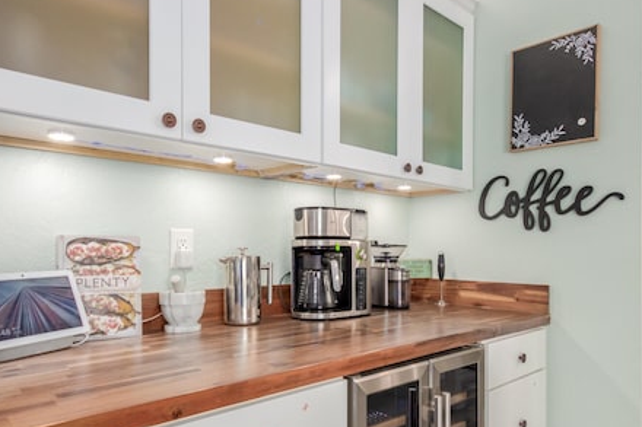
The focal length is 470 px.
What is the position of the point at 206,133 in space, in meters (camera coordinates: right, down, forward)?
(-0.31, -0.22, 1.25)

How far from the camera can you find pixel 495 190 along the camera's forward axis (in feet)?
7.13

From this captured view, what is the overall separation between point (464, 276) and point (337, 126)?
1070 millimetres

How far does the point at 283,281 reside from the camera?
1864 millimetres

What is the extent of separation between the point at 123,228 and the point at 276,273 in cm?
65

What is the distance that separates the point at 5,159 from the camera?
1.19 m

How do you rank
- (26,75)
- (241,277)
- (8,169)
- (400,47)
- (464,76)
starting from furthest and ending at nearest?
(464,76), (400,47), (241,277), (8,169), (26,75)

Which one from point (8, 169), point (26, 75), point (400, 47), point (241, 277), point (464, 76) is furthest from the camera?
point (464, 76)

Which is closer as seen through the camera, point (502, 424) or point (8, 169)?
point (8, 169)

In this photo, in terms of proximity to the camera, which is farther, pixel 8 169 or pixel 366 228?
pixel 366 228

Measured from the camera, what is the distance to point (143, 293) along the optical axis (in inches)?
56.2

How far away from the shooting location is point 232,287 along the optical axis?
1568 millimetres

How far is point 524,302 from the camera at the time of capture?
2.04 m

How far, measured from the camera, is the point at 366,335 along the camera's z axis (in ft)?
4.65

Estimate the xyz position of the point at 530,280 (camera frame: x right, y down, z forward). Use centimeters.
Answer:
(89, 29, 205)

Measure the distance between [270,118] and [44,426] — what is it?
1011 millimetres

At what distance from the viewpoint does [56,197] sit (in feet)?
4.18

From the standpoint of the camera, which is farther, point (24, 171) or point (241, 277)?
point (241, 277)

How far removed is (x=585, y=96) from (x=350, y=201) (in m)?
1.03

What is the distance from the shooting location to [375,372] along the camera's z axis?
4.01 ft

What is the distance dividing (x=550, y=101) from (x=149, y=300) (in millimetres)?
1760

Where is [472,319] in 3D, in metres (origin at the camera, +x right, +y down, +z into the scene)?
(0.56, 0.40, 1.78)

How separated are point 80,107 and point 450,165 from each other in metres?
1.56
